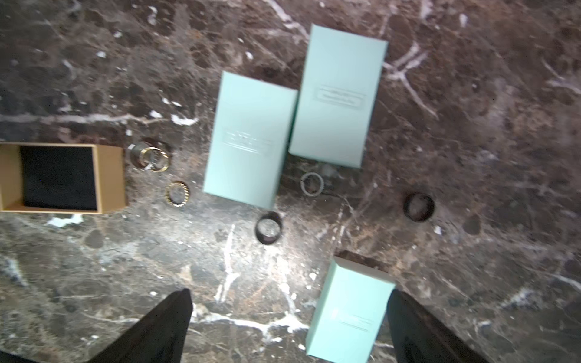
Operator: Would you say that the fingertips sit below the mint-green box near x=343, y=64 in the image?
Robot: yes
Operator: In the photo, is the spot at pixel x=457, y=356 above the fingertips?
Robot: no
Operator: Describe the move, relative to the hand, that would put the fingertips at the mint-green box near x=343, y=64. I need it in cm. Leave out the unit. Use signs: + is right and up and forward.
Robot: [+3.6, +9.5, +9.3]
